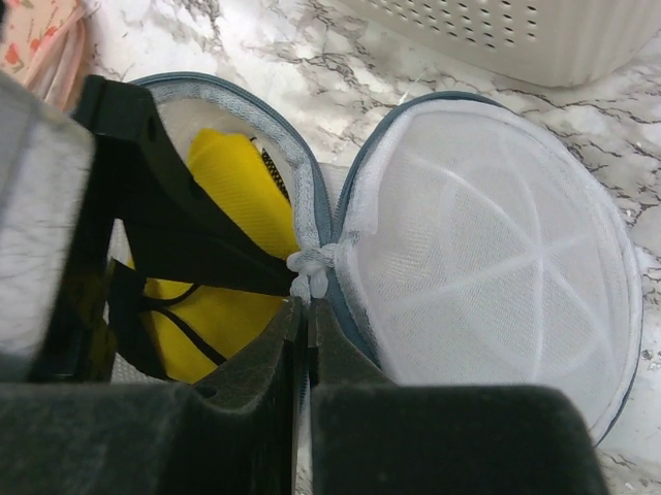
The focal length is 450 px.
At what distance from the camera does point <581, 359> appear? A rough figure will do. Around 17 centimetres
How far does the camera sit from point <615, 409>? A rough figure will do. Around 17 centimetres
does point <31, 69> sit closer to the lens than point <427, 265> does No
